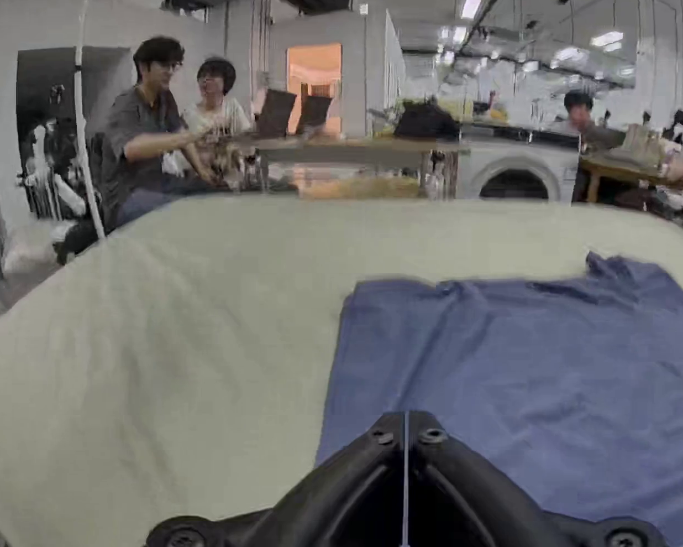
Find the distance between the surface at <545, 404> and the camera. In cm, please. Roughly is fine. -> Approximately 20 cm.
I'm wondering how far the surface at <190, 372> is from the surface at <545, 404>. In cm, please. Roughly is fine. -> The distance is about 32 cm.
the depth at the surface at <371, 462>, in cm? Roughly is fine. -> About 8 cm from the camera.
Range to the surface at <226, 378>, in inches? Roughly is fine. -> I'd say 11 in.
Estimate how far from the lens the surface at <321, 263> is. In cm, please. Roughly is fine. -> 41 cm, roughly.
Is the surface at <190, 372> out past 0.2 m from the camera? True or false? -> True
